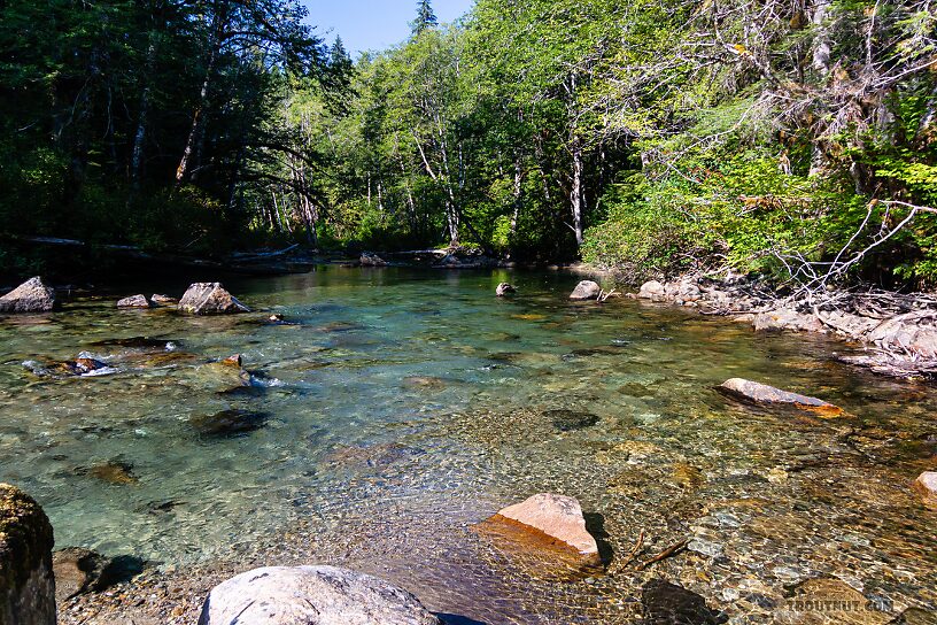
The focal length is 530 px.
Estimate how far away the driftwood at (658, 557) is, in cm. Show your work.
Endpoints: (636, 570), (687, 542)
Real size ≈ 37.2 cm
Apparent size = √((687 − 636)² + (570 − 542)²) = 58 px
Depth = focal length × real size ÷ apparent size = 530 × 37.2 ÷ 58 = 339.9 cm
